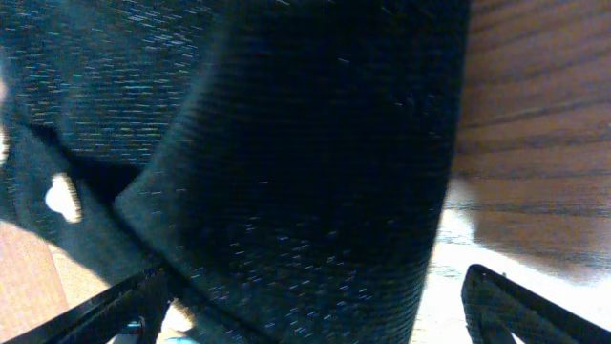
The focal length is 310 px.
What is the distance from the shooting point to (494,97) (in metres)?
0.096

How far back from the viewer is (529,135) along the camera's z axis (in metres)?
0.093

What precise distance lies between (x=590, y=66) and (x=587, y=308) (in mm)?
72

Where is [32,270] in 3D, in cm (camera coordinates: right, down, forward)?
(-38.7, 13.8, 43.2)

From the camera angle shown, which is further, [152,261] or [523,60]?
[152,261]

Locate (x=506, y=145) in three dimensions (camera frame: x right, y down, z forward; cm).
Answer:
(6.3, -0.8, 9.7)

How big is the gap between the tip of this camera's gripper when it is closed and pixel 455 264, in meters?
0.059

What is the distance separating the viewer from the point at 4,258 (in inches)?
16.22

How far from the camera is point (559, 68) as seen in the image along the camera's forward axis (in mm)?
86

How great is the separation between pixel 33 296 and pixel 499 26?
1.957 feet

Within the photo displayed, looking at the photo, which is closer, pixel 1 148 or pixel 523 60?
pixel 523 60

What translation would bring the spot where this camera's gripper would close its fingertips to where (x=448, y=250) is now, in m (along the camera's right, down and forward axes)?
(0.053, -0.005, 0.020)

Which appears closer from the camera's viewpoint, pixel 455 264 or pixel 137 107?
pixel 455 264

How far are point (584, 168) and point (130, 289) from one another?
0.426 feet

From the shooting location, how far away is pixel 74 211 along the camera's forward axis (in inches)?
5.70

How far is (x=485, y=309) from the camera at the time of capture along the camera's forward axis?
78 millimetres

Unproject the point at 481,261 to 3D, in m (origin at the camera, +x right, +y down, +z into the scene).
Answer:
(0.061, 0.031, 0.109)

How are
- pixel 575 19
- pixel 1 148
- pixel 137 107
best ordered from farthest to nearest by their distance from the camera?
pixel 1 148 → pixel 137 107 → pixel 575 19

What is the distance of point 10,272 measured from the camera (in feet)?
1.361

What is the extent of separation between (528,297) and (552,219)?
3.7 cm

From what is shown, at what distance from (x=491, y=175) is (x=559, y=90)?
0.030m

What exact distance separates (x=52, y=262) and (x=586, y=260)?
0.589 m

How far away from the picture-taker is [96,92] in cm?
14.3

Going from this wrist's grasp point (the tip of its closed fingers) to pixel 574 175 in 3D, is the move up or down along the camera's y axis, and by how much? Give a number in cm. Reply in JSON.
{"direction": "up", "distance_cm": 3.3}

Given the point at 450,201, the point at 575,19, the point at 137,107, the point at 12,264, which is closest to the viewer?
the point at 575,19

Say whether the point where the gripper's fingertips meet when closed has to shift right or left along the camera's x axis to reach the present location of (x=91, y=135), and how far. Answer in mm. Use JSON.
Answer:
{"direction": "left", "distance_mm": 104}

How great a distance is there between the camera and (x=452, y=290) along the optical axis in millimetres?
117
